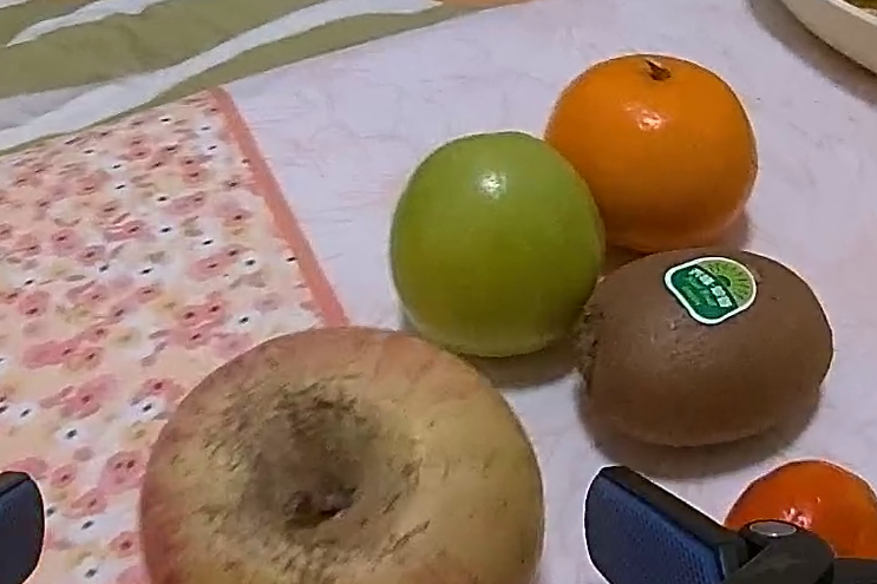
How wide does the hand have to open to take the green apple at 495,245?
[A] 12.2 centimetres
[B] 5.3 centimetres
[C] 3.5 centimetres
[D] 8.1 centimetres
B
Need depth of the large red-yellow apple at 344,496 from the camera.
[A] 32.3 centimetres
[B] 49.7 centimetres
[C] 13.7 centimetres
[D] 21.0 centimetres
C
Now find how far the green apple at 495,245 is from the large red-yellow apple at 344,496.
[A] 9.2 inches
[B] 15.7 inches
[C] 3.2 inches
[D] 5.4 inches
C
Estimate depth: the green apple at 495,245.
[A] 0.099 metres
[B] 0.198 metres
B
